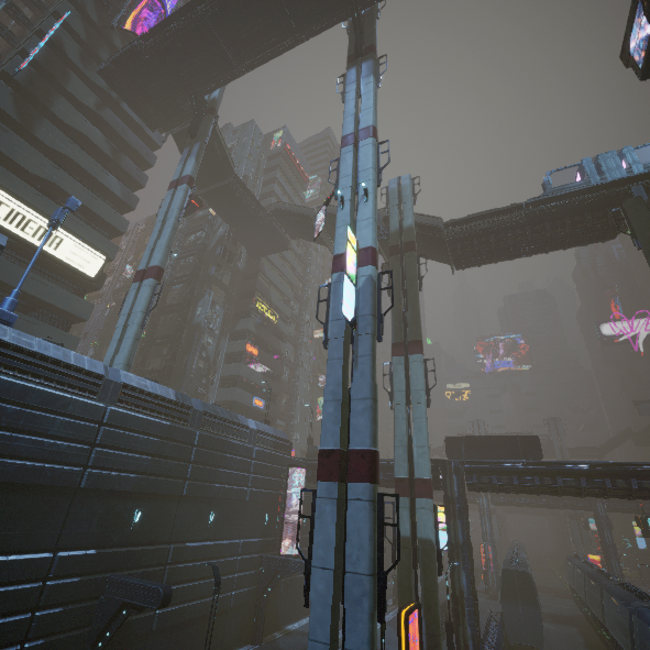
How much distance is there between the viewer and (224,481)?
23173mm

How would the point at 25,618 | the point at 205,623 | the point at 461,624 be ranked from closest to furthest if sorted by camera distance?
1. the point at 25,618
2. the point at 205,623
3. the point at 461,624

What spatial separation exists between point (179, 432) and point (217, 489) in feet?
16.2

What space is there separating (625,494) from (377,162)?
25.9m

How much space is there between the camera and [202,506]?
2152 centimetres

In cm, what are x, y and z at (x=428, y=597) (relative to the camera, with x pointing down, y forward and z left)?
(1419, 1842, -538)

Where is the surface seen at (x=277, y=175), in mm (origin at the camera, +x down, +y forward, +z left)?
(-24010, 56230, 7572)

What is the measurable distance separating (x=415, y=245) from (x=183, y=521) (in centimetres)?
2510

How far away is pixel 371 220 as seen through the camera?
17116 millimetres

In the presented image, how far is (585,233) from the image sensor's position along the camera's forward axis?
26663 millimetres

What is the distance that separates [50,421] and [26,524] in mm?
3826

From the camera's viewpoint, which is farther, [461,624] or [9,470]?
[461,624]

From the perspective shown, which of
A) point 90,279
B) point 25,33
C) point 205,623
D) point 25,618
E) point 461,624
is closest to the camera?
point 25,618

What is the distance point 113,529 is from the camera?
16.6 m

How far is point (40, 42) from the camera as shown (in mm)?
27141

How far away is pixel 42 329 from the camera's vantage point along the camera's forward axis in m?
25.1

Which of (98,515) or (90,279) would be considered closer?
(98,515)

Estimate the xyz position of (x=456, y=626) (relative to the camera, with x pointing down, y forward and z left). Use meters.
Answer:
(19.58, 23.01, -8.59)

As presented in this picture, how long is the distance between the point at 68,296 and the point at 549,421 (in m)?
80.9

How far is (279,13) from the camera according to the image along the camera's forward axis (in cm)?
2657

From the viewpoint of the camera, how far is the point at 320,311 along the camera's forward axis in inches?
2923

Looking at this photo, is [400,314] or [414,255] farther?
[414,255]

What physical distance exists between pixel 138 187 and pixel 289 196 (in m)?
28.6
